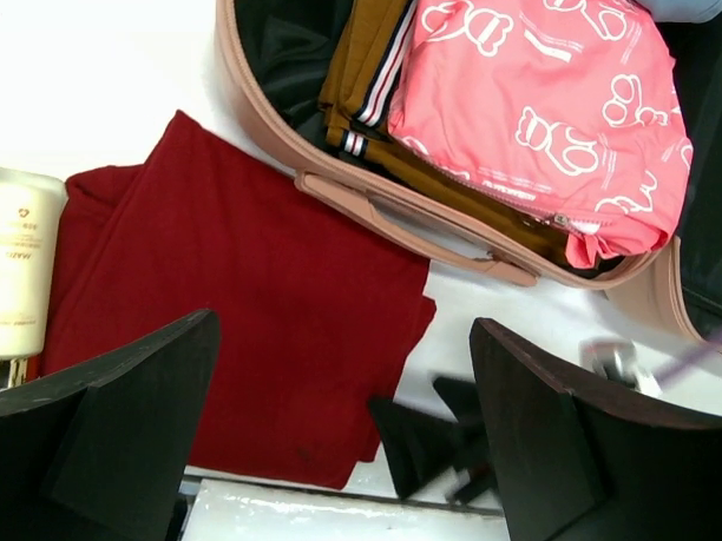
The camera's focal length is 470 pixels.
depth reading for the point at (570, 147) - 0.32 m
the point at (94, 157) distance to camera - 0.31 m
the point at (47, 124) depth from viewpoint - 0.30 m
distance from the point at (47, 124) to the point at (136, 329) - 0.15 m
distance from camera to the point at (136, 329) - 0.32 m
camera proximity the point at (284, 514) vs the point at (48, 164) - The point at (48, 164)
the point at (211, 349) depth value - 0.15 m
the point at (284, 514)–the point at (211, 349) distance - 0.31 m
